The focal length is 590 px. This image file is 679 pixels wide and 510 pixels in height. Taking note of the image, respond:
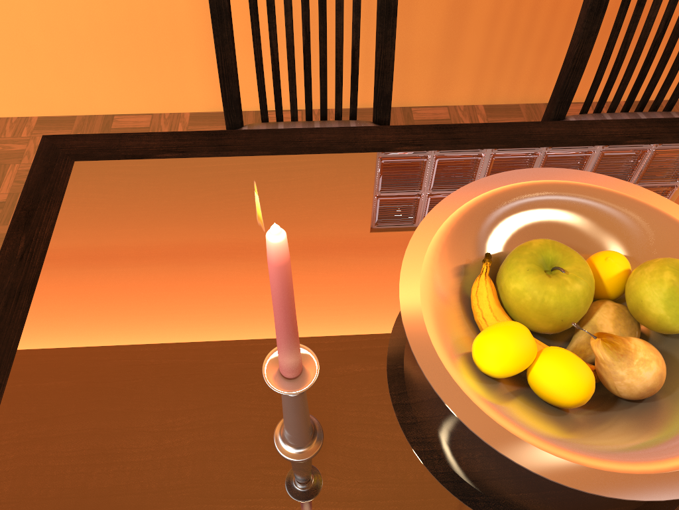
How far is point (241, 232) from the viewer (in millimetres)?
658

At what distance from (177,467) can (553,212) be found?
43 centimetres

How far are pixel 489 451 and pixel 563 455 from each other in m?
0.08

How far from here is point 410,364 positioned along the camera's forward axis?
1.84 feet

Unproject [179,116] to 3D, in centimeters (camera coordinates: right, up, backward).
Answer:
(-45, 39, -165)

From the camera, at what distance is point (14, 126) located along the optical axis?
1.62 m

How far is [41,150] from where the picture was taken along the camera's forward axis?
0.73 m

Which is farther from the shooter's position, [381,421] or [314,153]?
[314,153]

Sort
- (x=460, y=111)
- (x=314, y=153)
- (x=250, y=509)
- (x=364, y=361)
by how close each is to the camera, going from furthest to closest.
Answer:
1. (x=460, y=111)
2. (x=314, y=153)
3. (x=364, y=361)
4. (x=250, y=509)

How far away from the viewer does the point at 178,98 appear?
5.33 feet

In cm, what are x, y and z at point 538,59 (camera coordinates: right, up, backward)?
(54, 53, -159)

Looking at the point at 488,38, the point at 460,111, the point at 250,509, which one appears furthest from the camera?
the point at 460,111

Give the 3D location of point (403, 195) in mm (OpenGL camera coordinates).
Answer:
(76, 70, -695)

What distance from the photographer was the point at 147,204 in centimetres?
68

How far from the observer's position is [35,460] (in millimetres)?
501

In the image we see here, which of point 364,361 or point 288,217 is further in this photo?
point 288,217

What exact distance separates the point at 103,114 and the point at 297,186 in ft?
3.85

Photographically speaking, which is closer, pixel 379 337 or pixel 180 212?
pixel 379 337

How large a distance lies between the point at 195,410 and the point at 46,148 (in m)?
0.41

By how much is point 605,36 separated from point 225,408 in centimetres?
148

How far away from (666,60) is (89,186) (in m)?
0.93

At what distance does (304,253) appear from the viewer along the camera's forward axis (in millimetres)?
641

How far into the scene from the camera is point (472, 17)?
4.87ft
